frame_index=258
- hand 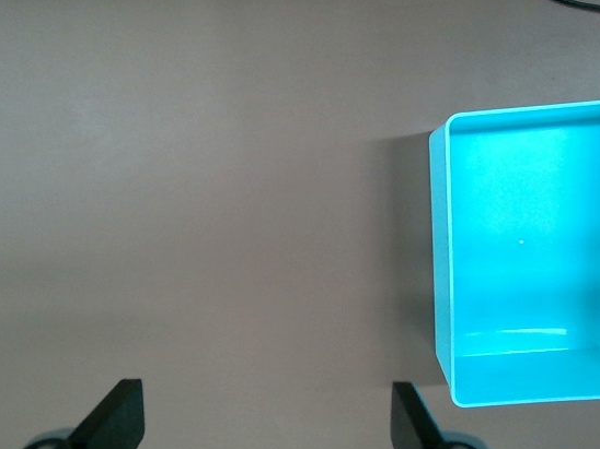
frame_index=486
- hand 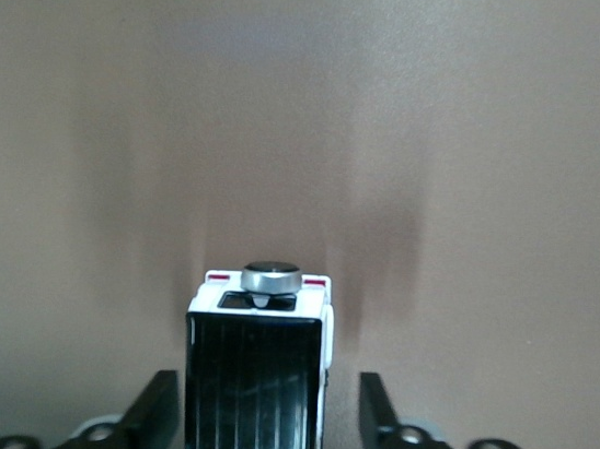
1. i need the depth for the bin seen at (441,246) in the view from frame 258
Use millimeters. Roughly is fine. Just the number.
465
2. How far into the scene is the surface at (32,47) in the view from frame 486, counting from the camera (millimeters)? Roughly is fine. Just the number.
156
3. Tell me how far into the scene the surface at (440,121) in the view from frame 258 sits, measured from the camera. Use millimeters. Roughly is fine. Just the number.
506
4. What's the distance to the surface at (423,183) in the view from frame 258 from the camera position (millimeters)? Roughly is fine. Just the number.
518
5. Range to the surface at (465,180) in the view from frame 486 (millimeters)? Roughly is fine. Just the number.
156
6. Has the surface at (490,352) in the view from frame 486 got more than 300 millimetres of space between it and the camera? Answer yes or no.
no
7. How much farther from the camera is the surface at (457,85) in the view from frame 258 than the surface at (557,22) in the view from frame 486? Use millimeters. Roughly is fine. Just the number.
351
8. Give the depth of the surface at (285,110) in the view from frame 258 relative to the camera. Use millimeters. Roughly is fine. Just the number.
507
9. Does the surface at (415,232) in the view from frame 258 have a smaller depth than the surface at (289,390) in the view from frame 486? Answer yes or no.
no
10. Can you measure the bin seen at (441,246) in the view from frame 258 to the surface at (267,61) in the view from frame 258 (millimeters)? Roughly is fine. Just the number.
292
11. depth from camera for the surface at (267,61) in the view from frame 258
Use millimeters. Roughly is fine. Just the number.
500
